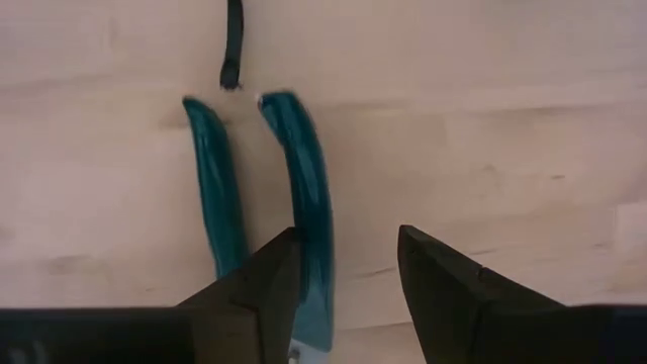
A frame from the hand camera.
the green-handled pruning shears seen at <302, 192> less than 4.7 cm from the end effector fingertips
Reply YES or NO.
YES
